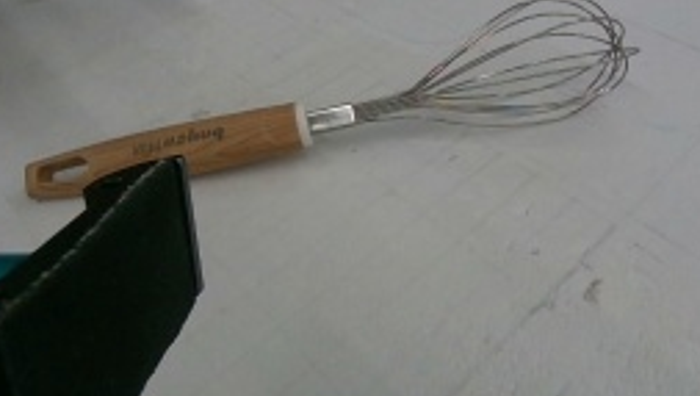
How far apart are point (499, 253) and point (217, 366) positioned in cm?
10.7

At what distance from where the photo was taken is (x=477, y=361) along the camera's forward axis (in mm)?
199

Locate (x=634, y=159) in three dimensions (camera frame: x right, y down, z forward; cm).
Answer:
(12.3, -1.6, 24.8)

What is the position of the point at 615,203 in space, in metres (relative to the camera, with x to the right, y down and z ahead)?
(0.107, 0.002, 0.234)

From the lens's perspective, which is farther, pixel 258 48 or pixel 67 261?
pixel 258 48

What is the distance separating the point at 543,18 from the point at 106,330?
31.4 cm

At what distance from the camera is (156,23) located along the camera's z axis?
36.9cm

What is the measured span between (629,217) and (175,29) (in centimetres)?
27.4

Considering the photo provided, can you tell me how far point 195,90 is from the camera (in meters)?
0.319

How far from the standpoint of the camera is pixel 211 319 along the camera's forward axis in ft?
0.734

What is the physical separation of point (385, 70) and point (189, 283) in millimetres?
239

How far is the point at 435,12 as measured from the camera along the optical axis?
0.343 m

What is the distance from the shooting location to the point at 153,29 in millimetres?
366

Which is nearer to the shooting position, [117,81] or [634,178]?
[634,178]

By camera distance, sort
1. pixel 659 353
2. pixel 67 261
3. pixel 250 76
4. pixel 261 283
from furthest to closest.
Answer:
pixel 250 76, pixel 261 283, pixel 659 353, pixel 67 261

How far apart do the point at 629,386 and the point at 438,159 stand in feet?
0.391

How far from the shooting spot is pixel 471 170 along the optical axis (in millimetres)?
256

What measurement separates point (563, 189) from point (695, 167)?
59mm

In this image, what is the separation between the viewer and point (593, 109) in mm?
271

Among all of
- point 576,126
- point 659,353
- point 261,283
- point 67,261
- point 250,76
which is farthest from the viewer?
point 250,76

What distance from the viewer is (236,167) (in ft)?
0.903

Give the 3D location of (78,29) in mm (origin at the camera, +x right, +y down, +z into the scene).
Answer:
(-163, -103, 375)

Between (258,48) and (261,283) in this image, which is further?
(258,48)
